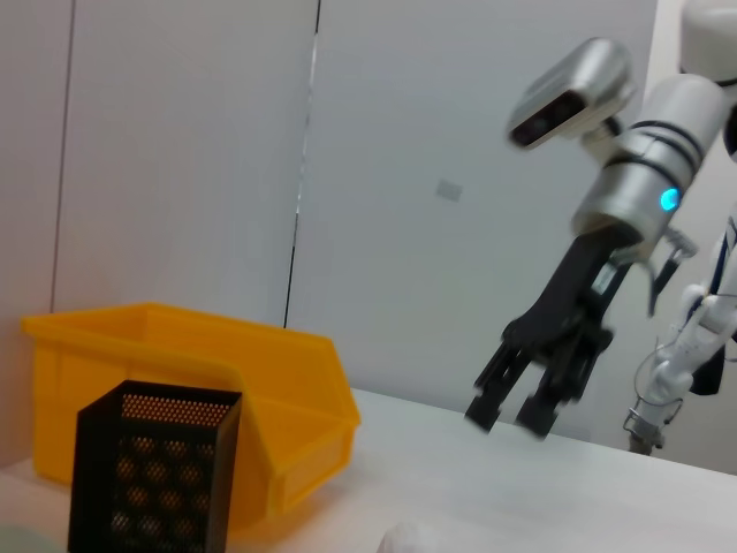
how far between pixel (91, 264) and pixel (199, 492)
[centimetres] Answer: Around 29.5 cm
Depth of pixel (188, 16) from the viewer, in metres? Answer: Around 0.652 m
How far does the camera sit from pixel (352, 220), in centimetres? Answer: Around 89.2 cm
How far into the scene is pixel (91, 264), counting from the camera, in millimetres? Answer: Around 585 mm
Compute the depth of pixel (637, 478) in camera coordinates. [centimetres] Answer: Around 68.8 cm
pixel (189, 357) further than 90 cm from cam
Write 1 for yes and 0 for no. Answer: 0
